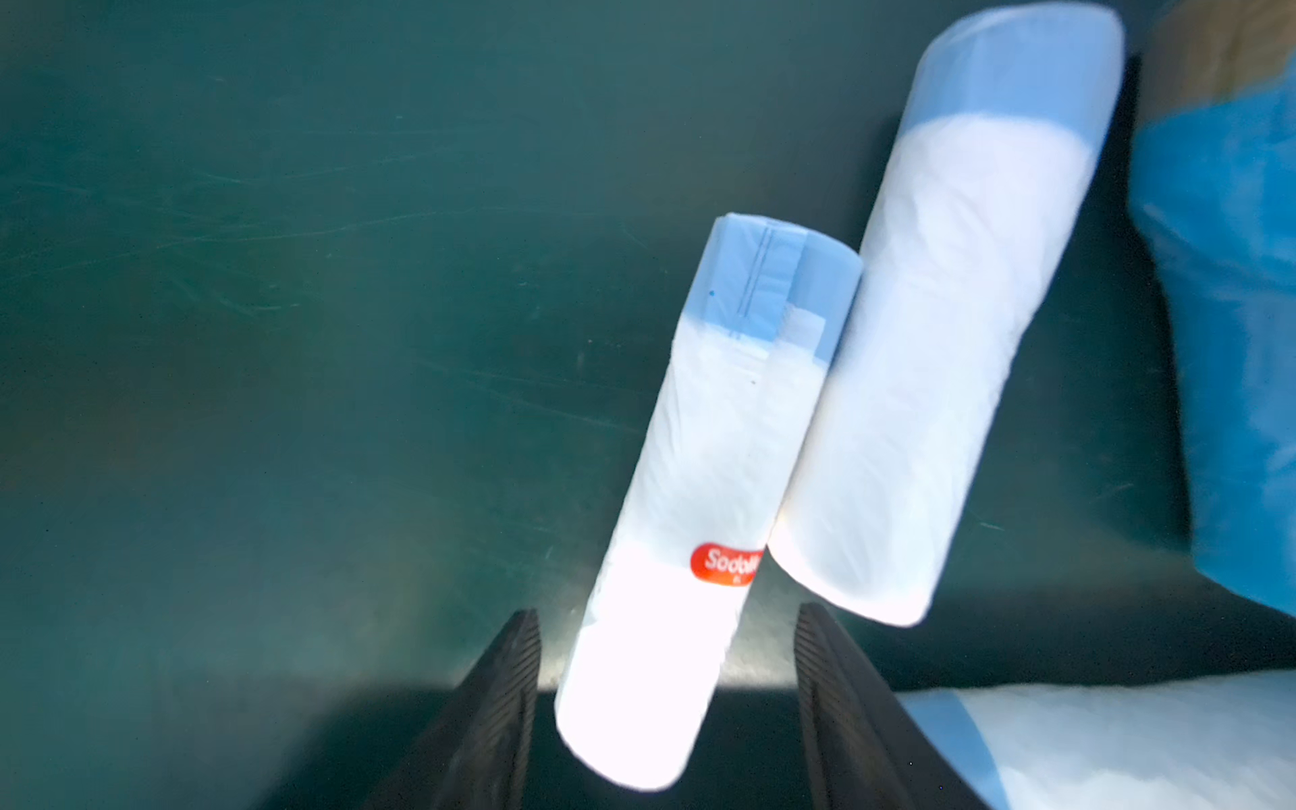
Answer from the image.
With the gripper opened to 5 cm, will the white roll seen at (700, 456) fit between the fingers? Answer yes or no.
Yes

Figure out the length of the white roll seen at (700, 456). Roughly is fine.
14 cm

